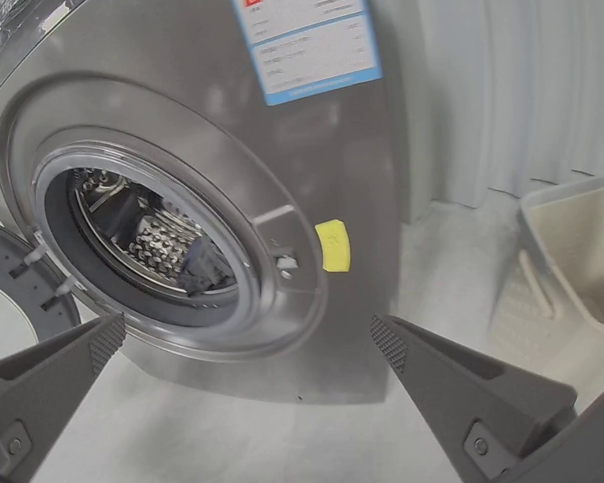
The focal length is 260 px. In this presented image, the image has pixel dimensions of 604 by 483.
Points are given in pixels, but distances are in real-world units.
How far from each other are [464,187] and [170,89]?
0.930 meters

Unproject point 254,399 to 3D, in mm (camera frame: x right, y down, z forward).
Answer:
(-95, 377, 589)

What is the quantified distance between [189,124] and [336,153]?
0.104 m

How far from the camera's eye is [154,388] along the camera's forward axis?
63.1 cm

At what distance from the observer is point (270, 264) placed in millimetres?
257

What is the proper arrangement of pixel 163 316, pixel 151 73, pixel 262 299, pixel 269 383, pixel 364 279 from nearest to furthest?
1. pixel 151 73
2. pixel 364 279
3. pixel 262 299
4. pixel 163 316
5. pixel 269 383

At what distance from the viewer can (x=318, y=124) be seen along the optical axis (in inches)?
6.06

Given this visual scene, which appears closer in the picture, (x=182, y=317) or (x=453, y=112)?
(x=182, y=317)

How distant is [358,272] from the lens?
0.244 meters

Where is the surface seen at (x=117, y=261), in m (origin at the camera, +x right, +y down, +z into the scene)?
(-0.321, 0.049, 0.403)

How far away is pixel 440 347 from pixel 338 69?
139mm

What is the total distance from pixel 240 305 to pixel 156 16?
11.49 inches

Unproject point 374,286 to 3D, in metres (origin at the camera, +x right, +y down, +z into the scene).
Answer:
(0.068, 0.043, 0.255)

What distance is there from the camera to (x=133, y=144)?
0.177m

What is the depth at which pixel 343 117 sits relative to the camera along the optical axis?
0.491ft

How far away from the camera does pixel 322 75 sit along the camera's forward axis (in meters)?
0.132

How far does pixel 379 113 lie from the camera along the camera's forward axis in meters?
0.147

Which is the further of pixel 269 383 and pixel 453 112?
pixel 453 112

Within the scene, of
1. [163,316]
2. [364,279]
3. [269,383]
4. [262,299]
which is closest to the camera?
[364,279]

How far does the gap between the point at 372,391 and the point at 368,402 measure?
8.3cm

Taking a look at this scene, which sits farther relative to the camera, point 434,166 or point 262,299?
point 434,166

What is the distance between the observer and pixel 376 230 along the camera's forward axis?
0.209 metres

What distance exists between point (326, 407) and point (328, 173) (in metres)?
0.556
